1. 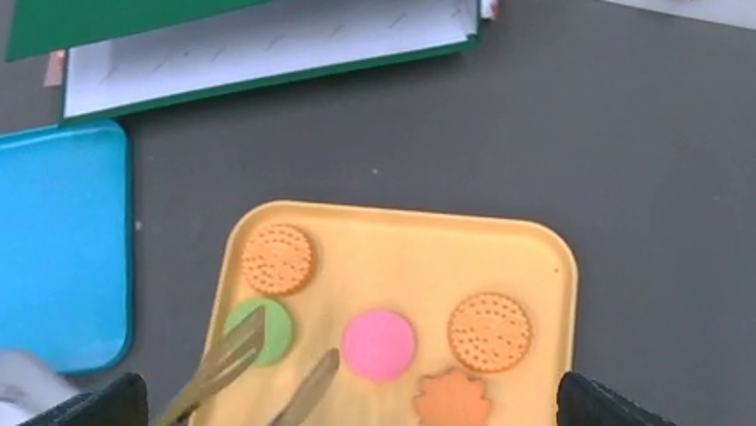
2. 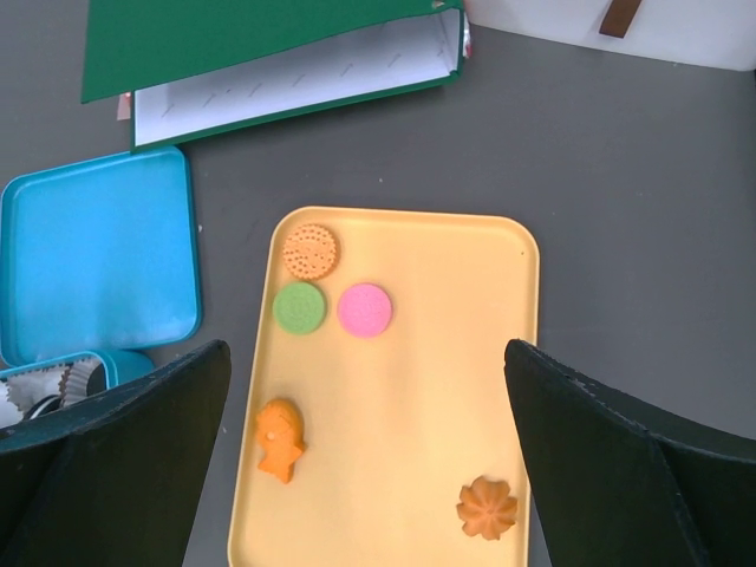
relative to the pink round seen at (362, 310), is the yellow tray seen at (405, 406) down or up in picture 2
down

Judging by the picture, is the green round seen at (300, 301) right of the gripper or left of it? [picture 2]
left

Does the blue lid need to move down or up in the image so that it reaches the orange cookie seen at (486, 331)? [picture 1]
down

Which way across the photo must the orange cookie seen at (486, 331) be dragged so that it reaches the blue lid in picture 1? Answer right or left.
left

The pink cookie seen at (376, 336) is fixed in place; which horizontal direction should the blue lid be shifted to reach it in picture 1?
right

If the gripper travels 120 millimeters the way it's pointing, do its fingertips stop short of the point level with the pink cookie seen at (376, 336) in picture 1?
Yes

